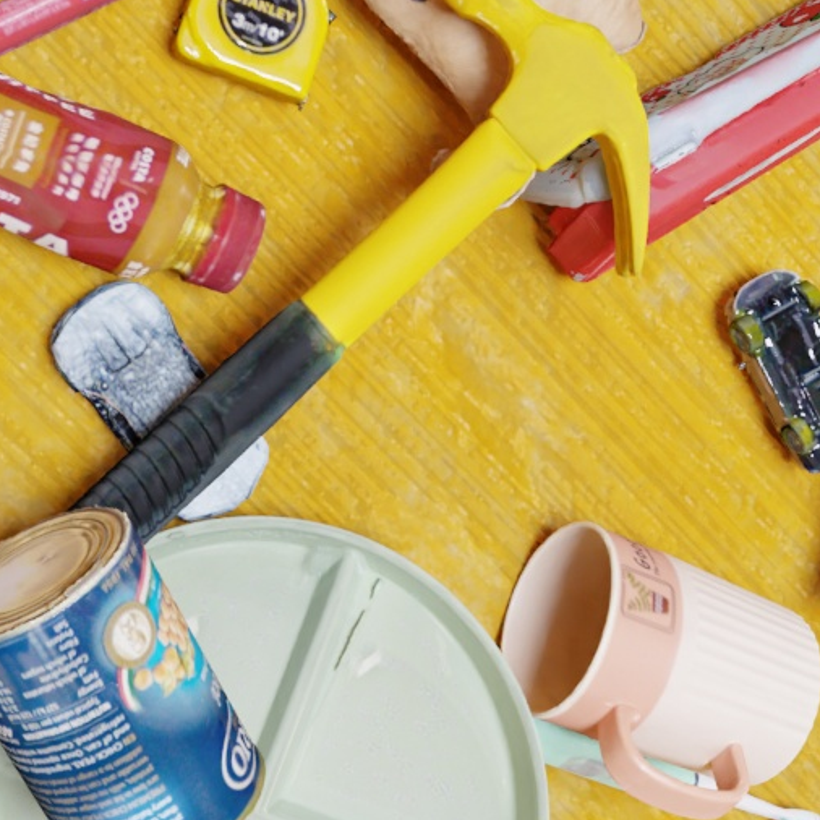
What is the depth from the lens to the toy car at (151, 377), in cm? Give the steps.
Edges: (80, 299), (244, 503)
Physical size across the view ≈ 10.3 cm
Size in pixels = √((244 − 80)² + (503 − 299)²) = 262 px
Focal length ≈ 1490 px
Depth = focal length × physical size / size in pixels = 1490 × 10.3 / 262 = 58.6 cm
